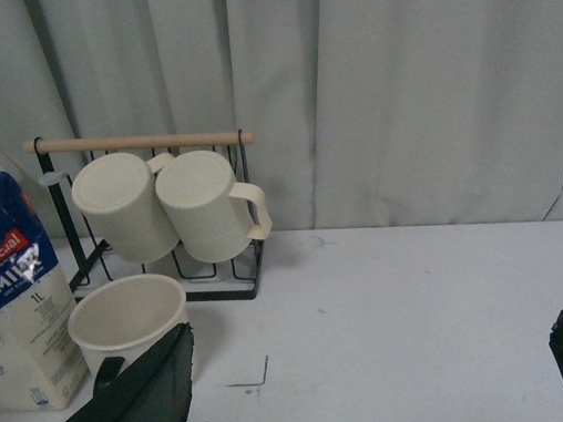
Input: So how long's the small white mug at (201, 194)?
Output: Maybe 11.5 cm.
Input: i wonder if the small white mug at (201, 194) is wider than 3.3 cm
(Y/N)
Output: Y.
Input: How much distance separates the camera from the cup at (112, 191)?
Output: Maybe 41.1 cm.
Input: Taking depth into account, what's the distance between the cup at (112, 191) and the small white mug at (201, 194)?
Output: 8.4 cm
